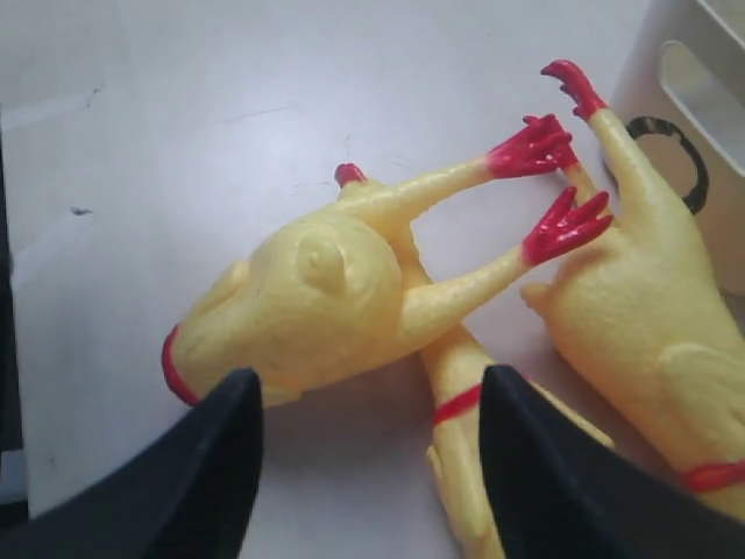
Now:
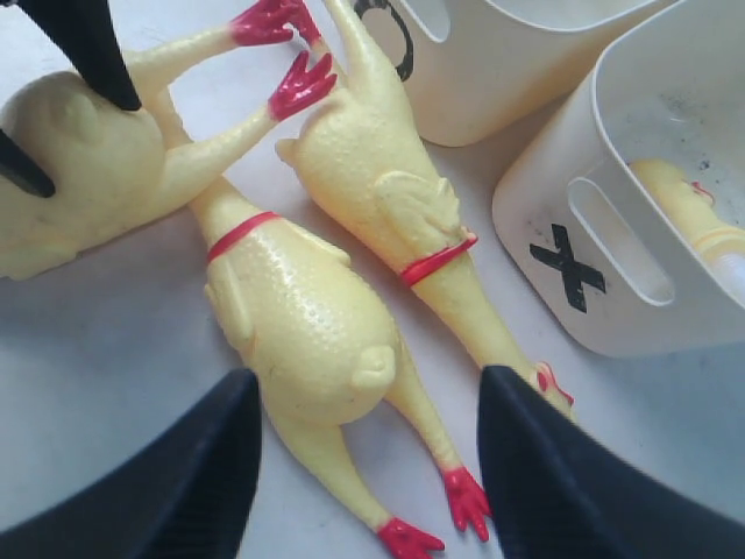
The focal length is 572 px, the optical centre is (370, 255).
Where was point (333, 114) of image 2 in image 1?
[604, 262]
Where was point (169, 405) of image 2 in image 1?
out of view
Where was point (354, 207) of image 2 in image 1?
[624, 381]
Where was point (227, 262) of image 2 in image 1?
[459, 430]
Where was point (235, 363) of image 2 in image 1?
[454, 548]
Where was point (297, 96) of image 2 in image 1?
[559, 238]
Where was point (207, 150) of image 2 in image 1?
[448, 295]
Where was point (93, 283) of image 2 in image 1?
[312, 422]
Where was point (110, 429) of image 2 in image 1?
out of view
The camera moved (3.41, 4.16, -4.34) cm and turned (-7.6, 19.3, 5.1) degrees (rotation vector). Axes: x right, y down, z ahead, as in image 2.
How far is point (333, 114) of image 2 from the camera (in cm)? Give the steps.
In image 1: (604, 262)
Lens distortion: small
With the camera's turn undone = (604, 262) rotated by (7.6, -19.3, -5.1) degrees = (397, 176)
Shift in x = 397 - 333 = 64 px
Pixels from centre = 397 - 370 = 27 px
Depth = (focal length · move right - pixels from centre · move ahead) / shift = (572 · 3.41 - 27 · (-4.34)) / 64 = (1950.52 - (-117.18)) / 64 = 2067.7 / 64 = 32.3 cm
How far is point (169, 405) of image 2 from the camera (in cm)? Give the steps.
In image 1: out of view, so can't triangulate
Depth ≈ 33.2 cm
